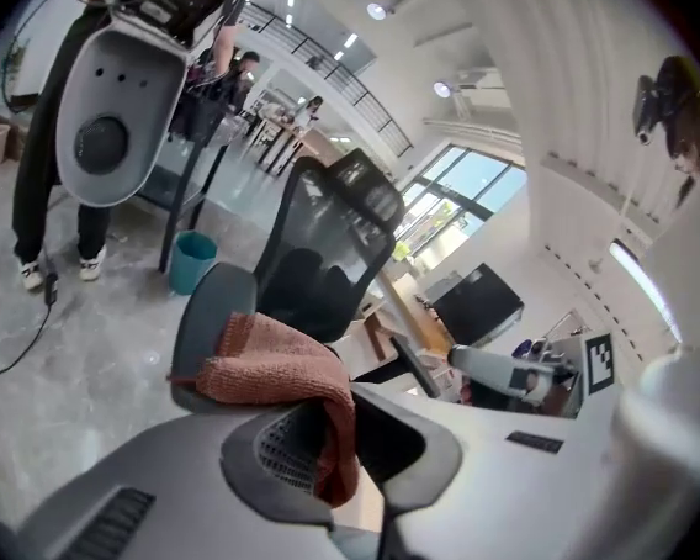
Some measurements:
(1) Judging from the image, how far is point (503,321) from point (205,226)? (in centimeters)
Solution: 207.3 centimeters.
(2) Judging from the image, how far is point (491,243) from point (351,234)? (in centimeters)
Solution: 397.0 centimeters.
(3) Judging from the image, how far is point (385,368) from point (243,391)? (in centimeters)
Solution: 62.5 centimeters.
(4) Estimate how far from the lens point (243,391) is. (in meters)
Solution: 0.066 meters.
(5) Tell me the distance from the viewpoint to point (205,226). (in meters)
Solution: 1.120 meters.
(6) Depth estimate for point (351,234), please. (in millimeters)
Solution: 678 millimeters.
